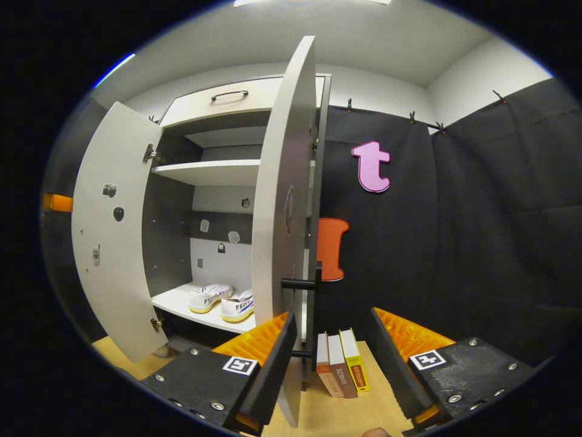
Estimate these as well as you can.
depth of the point at (220,152):
725 millimeters
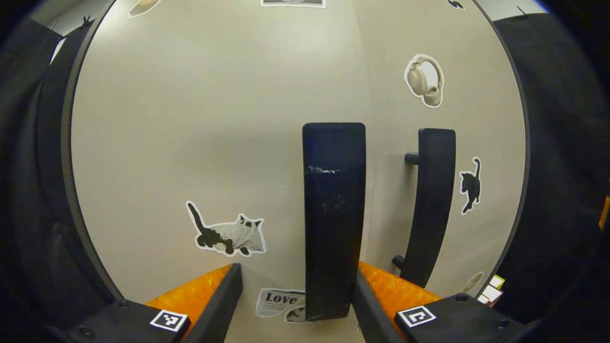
depth of the point at (156,169):
139 millimeters
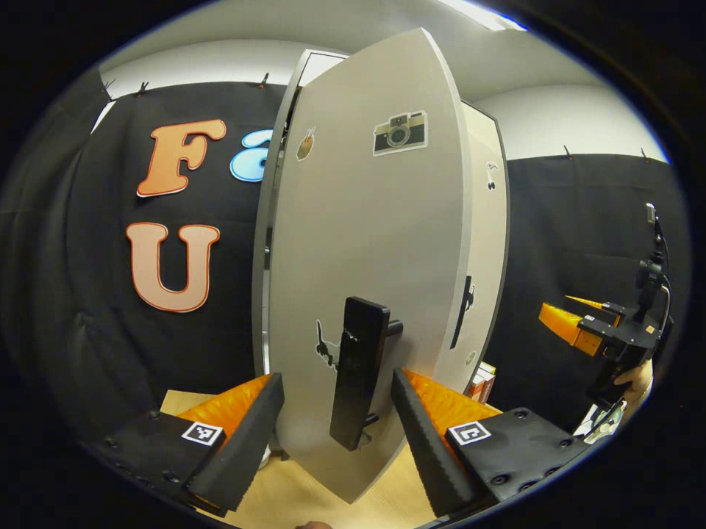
depth of the point at (210,134):
540 millimeters
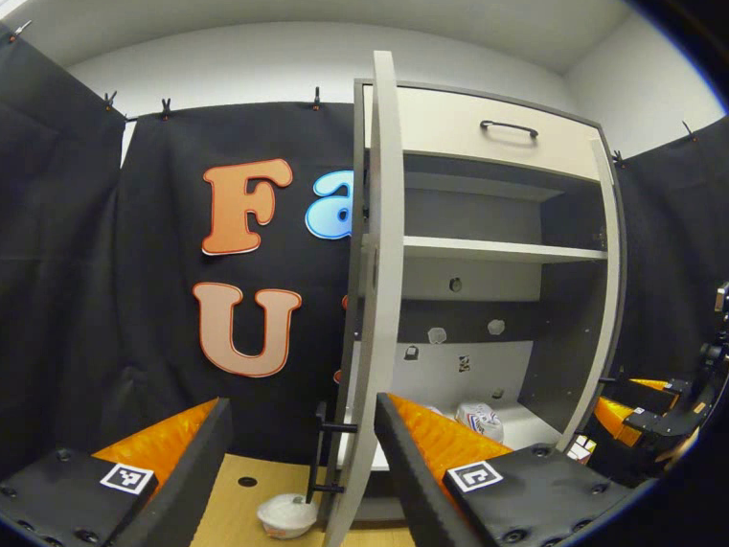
depth of the point at (453,309):
758 millimeters
